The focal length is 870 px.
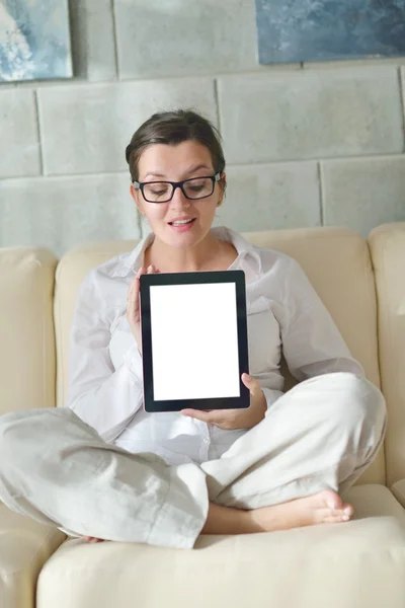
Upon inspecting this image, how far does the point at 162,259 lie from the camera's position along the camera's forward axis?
1.85m

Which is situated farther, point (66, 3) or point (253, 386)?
point (66, 3)

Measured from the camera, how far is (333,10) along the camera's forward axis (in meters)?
2.13

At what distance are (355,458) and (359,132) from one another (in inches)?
41.0

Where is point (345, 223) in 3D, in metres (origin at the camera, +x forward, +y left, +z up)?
(2.23, -0.37, 0.21)

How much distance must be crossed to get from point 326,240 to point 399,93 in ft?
1.68

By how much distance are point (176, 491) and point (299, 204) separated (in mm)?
1044

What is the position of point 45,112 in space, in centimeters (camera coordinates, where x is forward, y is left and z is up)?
(221, 40, 48)

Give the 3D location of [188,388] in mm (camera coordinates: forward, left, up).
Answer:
(1536, 24, -149)

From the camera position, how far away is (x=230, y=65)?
2.18 m

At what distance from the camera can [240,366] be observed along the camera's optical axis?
5.04 feet

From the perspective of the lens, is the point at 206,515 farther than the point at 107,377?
No

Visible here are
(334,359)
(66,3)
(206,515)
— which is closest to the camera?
(206,515)

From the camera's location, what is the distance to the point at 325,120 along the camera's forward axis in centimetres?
219

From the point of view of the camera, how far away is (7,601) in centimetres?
128

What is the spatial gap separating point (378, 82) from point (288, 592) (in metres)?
1.38

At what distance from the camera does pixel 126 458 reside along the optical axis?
4.63 feet

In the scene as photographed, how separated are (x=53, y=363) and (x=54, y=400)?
8 centimetres

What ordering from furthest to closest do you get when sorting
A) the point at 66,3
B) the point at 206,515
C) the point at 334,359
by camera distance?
the point at 66,3 → the point at 334,359 → the point at 206,515

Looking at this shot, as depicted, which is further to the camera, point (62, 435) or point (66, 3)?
point (66, 3)

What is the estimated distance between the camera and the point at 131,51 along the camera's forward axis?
2182mm

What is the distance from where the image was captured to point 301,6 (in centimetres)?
213

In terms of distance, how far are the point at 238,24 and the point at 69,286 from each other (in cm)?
80
